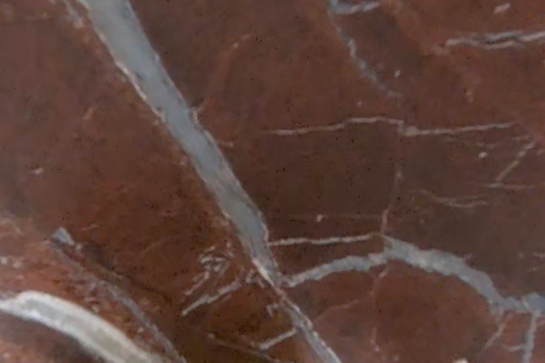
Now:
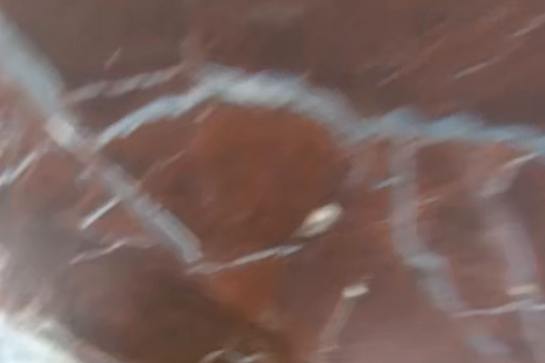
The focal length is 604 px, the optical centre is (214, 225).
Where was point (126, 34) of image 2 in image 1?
[336, 200]
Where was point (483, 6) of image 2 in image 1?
out of view
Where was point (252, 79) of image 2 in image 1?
[427, 252]
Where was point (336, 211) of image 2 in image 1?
out of view
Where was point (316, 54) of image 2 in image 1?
[483, 241]
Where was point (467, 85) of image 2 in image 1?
out of view
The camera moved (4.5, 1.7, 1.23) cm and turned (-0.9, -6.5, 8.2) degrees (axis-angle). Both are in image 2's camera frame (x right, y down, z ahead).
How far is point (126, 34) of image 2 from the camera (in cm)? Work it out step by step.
In image 1: (336, 200)
Lens distortion: small, but non-square pixels can throw off triangulation
Estimated depth ≈ 9.0 cm
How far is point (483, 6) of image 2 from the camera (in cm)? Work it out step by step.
In image 1: out of view, so can't triangulate
Estimated depth ≈ 8.9 cm
